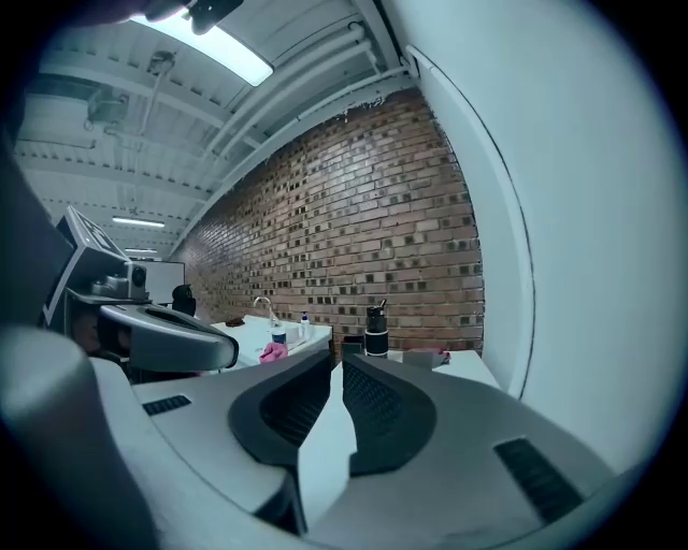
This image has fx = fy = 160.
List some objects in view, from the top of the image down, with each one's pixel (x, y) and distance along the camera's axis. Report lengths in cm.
- white bottle: [305, 329], 93.5 cm
- black bottle: [376, 334], 59.9 cm
- dark blue cup: [278, 335], 76.4 cm
- pink cloth: [274, 350], 65.0 cm

